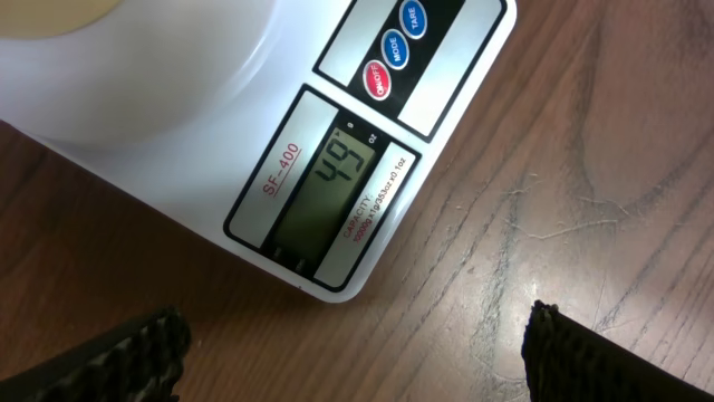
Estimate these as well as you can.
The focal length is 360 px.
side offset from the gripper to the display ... 0.018 meters to the left
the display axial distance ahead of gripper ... 0.059 meters
